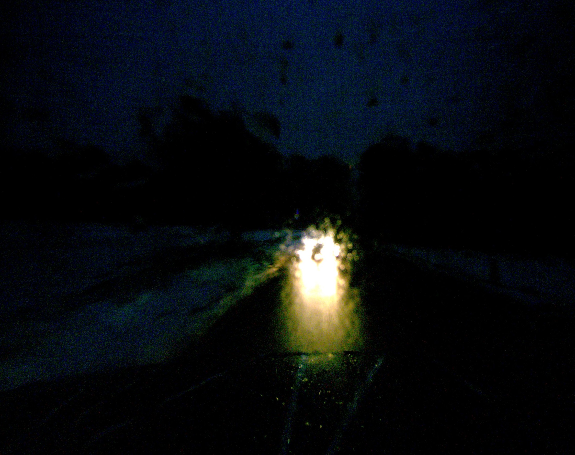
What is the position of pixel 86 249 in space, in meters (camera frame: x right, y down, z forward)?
(-8.81, 0.99, 10.93)

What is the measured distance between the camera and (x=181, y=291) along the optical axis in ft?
20.9

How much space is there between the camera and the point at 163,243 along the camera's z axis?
592 inches

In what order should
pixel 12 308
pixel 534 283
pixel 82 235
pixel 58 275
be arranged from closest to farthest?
pixel 12 308, pixel 58 275, pixel 534 283, pixel 82 235

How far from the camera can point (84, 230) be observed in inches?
857

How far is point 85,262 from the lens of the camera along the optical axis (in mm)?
8640

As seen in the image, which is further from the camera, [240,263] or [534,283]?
[534,283]

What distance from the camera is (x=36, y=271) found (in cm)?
728

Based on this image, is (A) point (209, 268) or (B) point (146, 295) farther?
(A) point (209, 268)

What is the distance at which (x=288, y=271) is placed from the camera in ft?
35.3

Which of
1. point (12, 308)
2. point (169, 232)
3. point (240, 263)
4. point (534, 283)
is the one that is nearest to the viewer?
point (12, 308)

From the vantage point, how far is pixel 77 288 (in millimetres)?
5998

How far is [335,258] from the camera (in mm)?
14736

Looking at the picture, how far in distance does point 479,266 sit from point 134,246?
24892mm

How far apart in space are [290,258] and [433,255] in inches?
776

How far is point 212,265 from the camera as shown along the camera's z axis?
9.61 m

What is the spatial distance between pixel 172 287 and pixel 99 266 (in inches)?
147

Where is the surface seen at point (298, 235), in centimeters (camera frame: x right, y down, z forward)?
(152, 120, 3226)

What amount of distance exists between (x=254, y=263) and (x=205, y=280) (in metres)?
4.10

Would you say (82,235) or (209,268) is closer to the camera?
(209,268)

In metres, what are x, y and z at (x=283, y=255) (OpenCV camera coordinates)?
(-0.27, 1.87, 15.65)

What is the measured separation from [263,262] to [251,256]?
114 centimetres

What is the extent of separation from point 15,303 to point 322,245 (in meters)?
14.0
